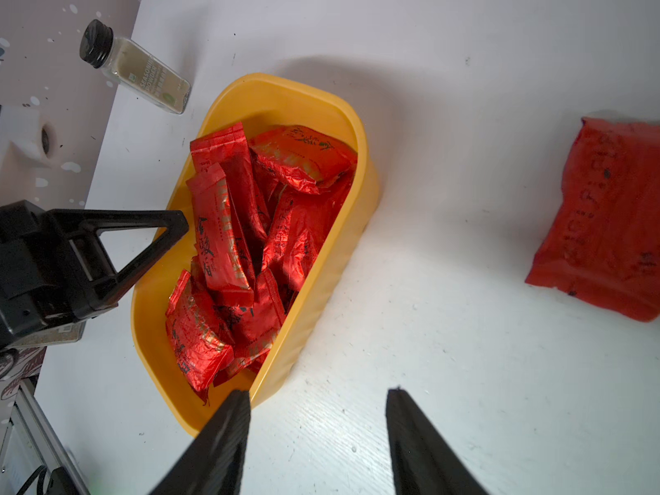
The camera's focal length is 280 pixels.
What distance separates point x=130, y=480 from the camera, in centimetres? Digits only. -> 31.9
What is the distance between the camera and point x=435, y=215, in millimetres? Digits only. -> 206
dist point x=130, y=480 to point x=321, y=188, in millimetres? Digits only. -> 396
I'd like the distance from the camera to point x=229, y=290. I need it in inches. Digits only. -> 8.9
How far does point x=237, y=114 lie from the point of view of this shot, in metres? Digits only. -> 0.241
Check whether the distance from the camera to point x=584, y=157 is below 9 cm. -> no
